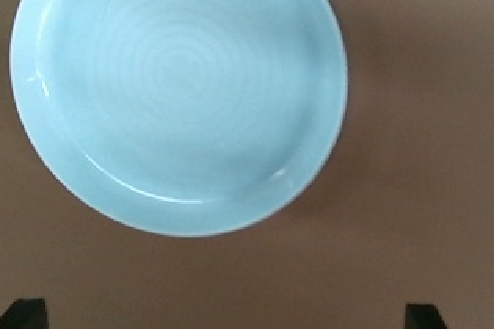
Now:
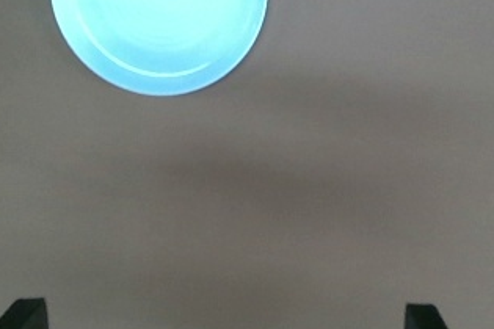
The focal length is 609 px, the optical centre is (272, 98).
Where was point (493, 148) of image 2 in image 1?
out of view
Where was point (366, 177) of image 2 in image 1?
out of view
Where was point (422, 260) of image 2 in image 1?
out of view
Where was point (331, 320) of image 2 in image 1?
out of view
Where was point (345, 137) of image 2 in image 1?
hidden
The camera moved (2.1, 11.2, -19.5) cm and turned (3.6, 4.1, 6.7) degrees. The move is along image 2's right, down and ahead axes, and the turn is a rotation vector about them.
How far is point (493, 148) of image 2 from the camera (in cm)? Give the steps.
Match in image 1: out of view, so can't triangulate
Depth: about 56.5 cm
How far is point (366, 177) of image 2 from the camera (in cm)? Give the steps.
Match in image 1: out of view, so can't triangulate
Depth: about 57.0 cm
